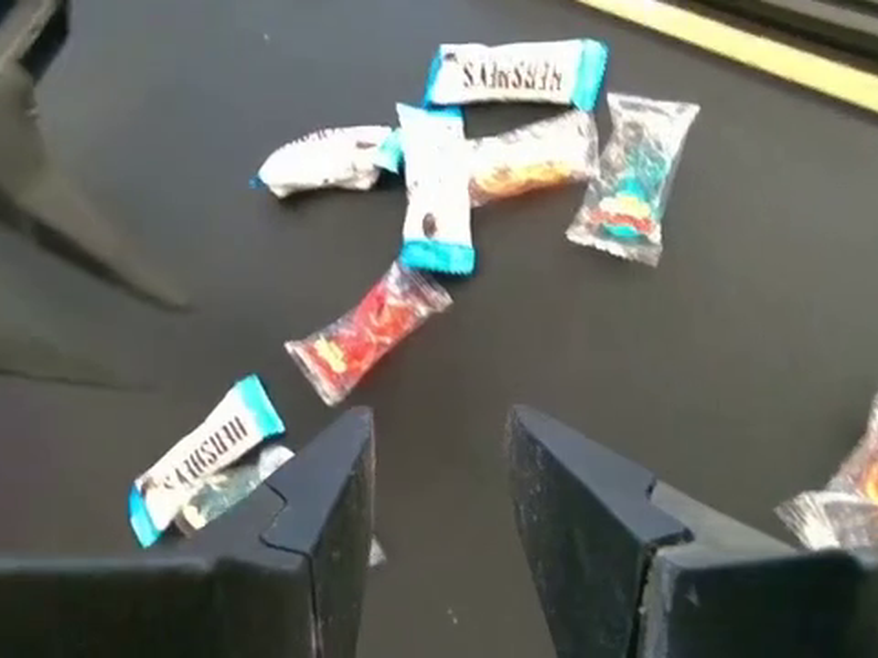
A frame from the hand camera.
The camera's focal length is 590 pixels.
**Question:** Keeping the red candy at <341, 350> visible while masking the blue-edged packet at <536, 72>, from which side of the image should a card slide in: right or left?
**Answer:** right

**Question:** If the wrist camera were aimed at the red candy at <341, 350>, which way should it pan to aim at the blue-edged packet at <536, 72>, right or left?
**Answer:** right

